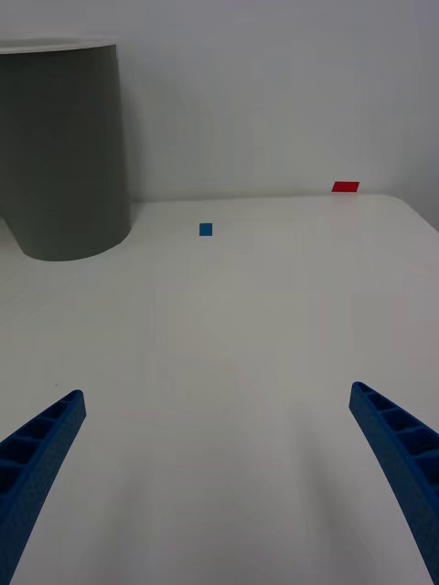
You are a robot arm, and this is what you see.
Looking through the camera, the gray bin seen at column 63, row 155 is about 37.9 centimeters away.
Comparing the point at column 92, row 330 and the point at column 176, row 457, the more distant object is the point at column 92, row 330.
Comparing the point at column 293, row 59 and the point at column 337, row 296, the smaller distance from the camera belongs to the point at column 337, row 296.
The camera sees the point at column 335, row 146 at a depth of 55.9 centimeters.
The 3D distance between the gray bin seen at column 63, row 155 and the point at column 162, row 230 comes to 17.4 centimeters.
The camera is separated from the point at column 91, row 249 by 46.6 centimeters.
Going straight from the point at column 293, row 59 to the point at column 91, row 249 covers 37.4 centimeters.
